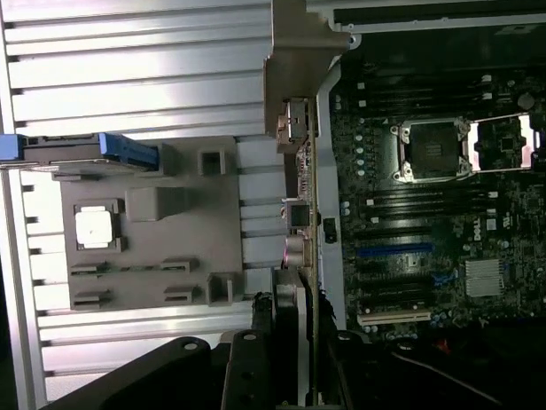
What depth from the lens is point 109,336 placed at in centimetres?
45.0

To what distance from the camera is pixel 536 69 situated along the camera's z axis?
41.4cm

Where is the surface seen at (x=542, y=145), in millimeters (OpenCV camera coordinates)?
(328, -72, 419)

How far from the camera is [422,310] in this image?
0.422 meters

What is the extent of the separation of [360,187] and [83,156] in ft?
0.964

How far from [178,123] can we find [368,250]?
0.921ft

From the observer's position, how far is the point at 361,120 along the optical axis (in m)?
0.409

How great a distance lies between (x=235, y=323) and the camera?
0.447 metres

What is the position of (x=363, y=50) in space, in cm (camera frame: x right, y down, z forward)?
(8.1, -13.9, 31.1)

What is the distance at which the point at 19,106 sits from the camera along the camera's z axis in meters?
0.436

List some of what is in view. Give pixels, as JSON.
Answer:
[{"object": "gpu", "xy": [298, 193]}]

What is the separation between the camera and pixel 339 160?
1.375ft

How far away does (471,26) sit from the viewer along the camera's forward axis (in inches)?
10.53

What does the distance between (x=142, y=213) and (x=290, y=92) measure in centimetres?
20.7

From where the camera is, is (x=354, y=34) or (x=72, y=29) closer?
(x=354, y=34)

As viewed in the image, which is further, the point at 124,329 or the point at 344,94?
the point at 124,329

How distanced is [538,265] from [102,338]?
56.1cm

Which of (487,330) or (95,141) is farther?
(487,330)
